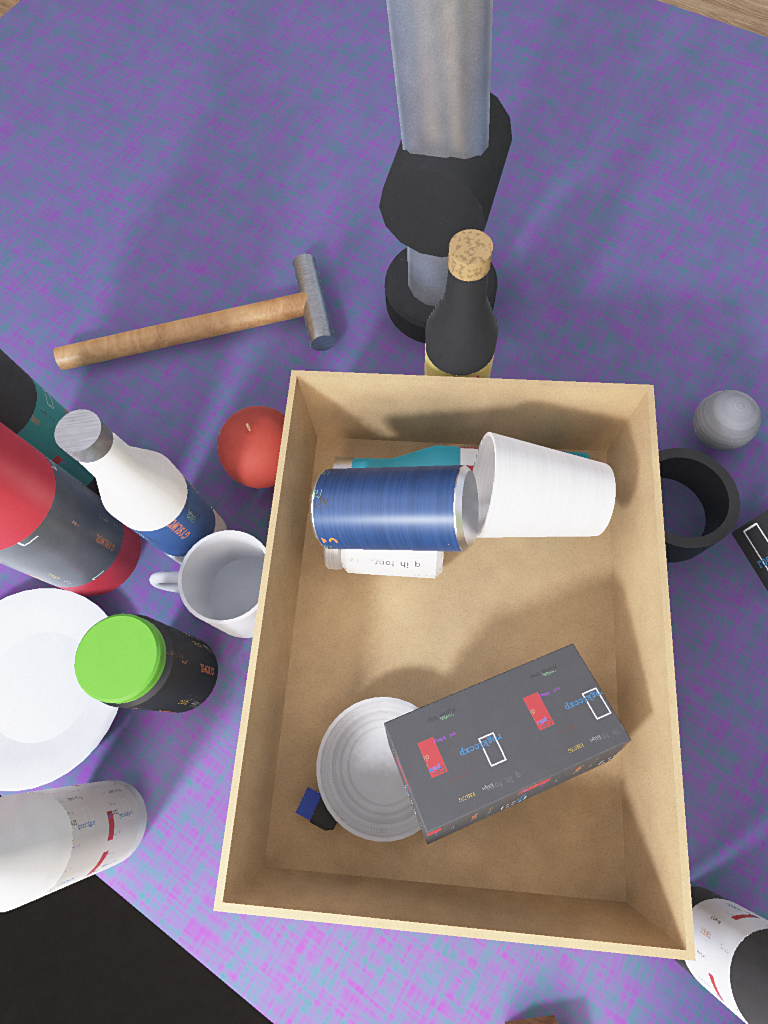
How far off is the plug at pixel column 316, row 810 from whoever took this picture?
0.51 m

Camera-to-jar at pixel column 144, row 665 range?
0.44 m

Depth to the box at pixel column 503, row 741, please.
0.44 m

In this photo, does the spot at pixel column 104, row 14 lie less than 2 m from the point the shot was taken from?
yes

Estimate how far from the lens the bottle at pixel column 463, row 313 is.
0.48 m

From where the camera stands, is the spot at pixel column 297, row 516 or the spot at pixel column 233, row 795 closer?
the spot at pixel column 233, row 795

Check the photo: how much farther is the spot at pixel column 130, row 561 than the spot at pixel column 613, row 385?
0.08 m

